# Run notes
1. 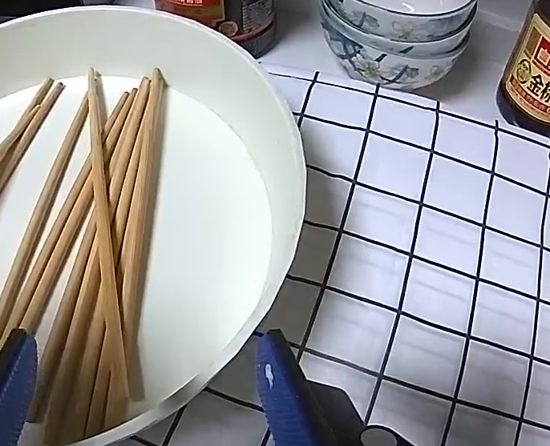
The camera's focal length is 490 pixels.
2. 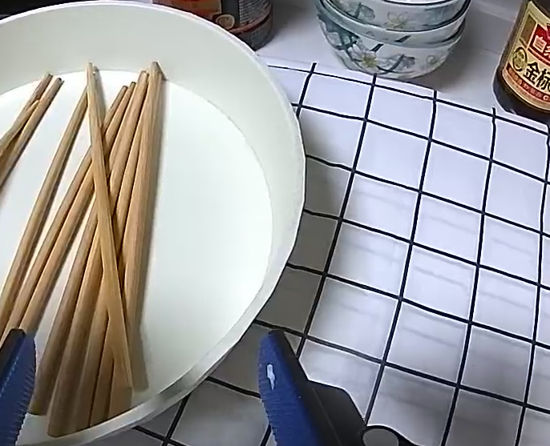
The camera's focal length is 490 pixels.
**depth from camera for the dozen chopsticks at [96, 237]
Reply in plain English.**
Estimated at 257 millimetres.

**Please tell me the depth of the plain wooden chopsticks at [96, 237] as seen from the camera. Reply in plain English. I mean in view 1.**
Estimated at 258 millimetres.

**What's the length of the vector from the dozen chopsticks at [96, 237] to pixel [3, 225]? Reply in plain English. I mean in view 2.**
They're about 65 millimetres apart.

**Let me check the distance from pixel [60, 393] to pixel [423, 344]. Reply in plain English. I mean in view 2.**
About 195 millimetres, straight-line.

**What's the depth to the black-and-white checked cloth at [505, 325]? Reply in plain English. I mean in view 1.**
Its depth is about 277 millimetres.

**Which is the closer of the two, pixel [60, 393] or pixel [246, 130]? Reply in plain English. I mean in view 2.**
Pretty sure it's pixel [60, 393].

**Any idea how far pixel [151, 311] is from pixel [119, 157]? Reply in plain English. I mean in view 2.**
About 99 millimetres, straight-line.

